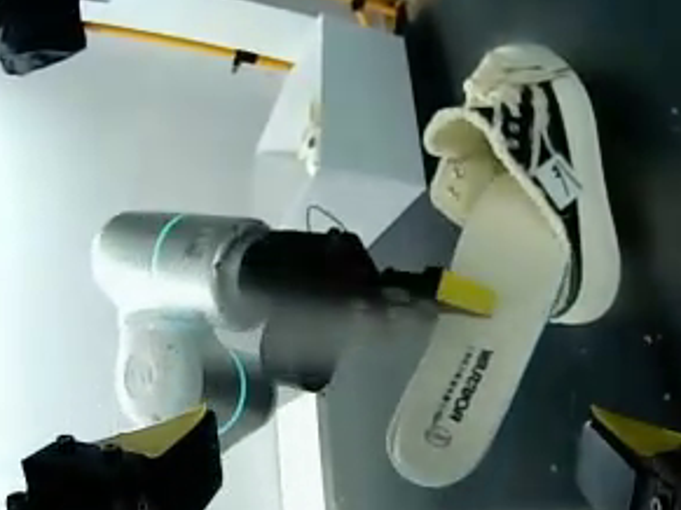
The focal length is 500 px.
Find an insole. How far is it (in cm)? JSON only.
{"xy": [471, 370], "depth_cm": 30.5}
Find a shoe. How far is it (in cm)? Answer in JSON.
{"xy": [523, 125], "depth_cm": 35.1}
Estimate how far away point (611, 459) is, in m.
0.09
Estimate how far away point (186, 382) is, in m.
0.38
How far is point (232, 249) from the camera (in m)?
0.37
